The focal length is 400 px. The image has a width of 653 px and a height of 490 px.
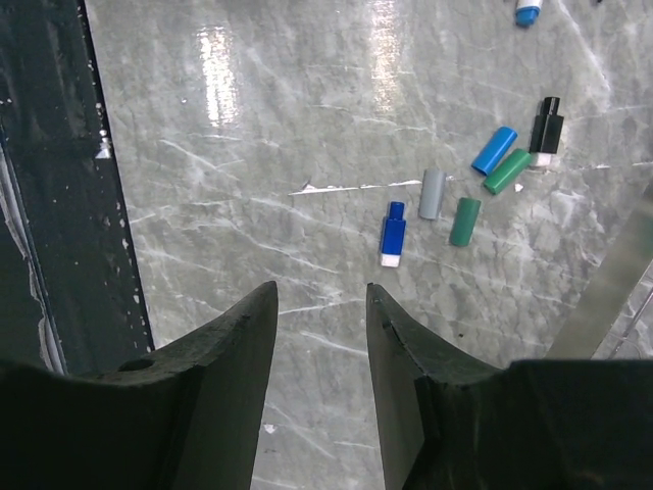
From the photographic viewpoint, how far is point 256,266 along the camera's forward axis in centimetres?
26.8

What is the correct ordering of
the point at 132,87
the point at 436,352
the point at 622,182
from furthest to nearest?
the point at 622,182 > the point at 132,87 > the point at 436,352

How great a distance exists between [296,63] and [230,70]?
0.040m

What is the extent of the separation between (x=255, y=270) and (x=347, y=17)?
165 mm

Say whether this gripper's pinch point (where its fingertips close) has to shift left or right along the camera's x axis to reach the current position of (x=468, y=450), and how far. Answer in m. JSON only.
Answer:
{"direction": "right", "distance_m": 0.021}

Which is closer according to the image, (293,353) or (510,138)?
(510,138)

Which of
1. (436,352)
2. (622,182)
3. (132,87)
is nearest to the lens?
(436,352)

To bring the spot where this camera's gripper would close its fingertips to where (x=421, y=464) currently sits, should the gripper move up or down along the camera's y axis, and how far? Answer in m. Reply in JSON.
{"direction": "down", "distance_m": 0.018}

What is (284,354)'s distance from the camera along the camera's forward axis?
0.929ft

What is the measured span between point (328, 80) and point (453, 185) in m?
0.103

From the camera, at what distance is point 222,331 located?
0.097 meters

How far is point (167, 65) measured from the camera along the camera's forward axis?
23.7cm

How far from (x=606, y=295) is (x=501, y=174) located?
0.090 metres

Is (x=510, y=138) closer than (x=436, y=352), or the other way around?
(x=436, y=352)

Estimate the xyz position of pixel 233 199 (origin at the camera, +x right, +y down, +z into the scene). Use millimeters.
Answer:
(-65, -28, 257)

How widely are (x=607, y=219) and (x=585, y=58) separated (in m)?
0.105

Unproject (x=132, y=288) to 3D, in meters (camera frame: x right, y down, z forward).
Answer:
(-0.136, 0.031, 0.268)

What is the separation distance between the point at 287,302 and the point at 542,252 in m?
0.177

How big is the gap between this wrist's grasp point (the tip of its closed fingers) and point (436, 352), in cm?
7.2

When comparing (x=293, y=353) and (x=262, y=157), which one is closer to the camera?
(x=262, y=157)

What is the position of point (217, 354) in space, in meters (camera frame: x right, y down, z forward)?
(-0.024, 0.023, 0.083)

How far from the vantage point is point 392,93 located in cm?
24.4

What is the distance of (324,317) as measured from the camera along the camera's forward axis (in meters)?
0.278

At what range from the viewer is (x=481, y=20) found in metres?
0.236

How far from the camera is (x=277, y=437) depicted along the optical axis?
0.299 meters

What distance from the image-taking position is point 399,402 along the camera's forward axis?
7.2cm

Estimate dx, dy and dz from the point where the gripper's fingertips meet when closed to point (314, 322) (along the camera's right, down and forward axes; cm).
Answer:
(-0.8, 3.7, 12.9)
